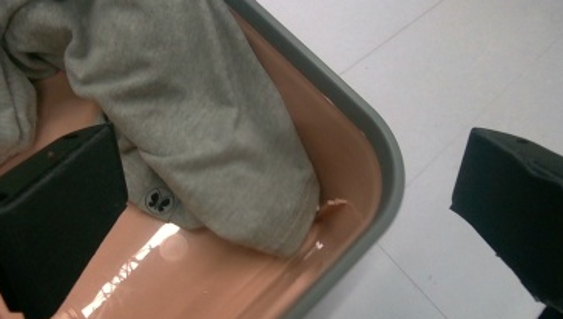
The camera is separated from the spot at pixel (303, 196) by 179 millimetres.
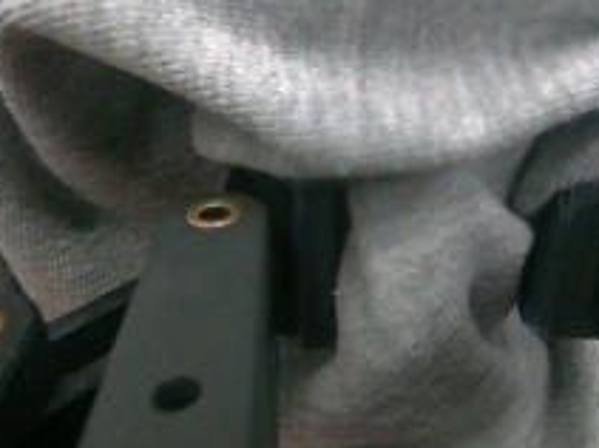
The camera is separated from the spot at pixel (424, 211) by 79 millimetres.
